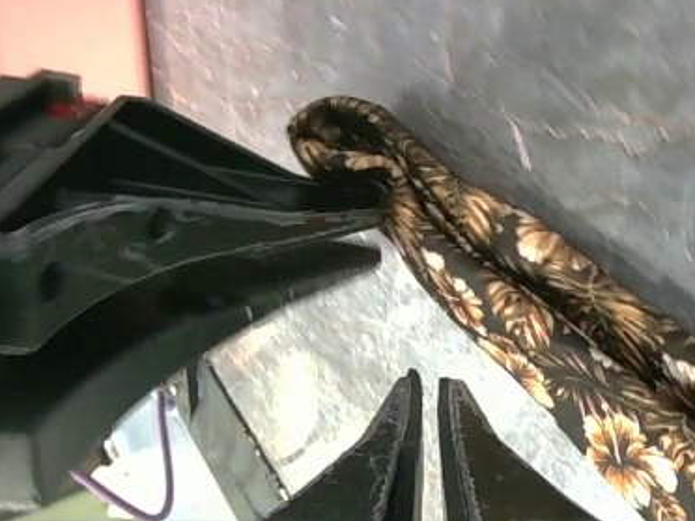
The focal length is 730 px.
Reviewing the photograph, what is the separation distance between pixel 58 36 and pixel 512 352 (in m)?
0.303

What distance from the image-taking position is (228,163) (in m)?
0.224

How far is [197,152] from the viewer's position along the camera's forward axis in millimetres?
223

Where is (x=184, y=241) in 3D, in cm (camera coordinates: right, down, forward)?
(-3.7, -0.4, 17.4)

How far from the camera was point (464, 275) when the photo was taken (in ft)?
0.602

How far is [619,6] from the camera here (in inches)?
5.35

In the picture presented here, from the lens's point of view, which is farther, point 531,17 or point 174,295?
point 174,295

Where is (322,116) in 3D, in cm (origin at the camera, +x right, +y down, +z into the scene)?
(-0.7, -4.3, 22.4)

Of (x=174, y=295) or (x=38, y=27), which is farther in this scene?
(x=38, y=27)

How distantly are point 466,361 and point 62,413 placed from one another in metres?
0.112

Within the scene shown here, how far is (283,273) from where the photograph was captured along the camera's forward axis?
20.7 cm

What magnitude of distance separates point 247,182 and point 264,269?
0.094ft

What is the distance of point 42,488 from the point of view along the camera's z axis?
6.01 inches

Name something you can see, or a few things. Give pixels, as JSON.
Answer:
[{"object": "tie", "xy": [595, 385]}]

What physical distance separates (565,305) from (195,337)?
9.2cm

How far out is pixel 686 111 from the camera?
5.05 inches

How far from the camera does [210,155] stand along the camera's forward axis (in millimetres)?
223

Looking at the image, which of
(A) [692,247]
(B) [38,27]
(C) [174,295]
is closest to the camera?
(A) [692,247]
